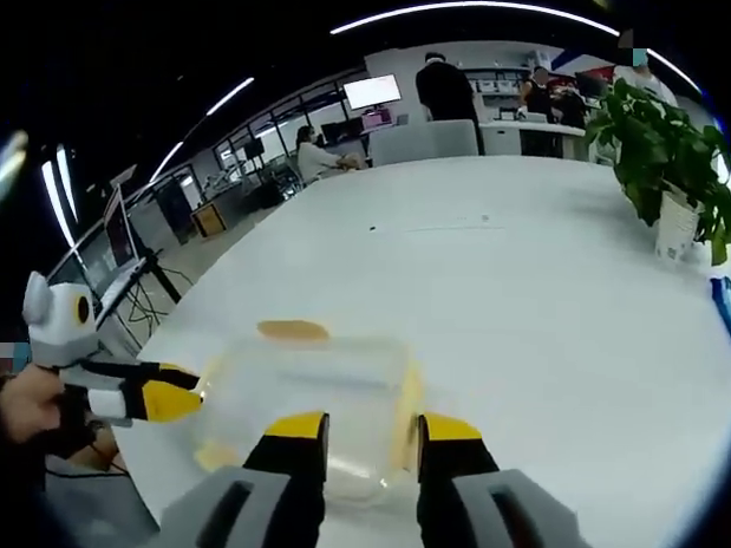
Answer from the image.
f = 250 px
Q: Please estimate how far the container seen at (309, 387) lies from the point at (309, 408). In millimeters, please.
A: 20
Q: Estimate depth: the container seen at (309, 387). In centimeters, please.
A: 20.3
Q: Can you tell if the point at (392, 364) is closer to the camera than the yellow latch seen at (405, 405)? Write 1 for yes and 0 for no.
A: 0
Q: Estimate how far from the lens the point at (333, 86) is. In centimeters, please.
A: 346.7
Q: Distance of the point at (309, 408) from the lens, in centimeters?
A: 18.8
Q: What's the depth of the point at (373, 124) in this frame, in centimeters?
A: 226.7
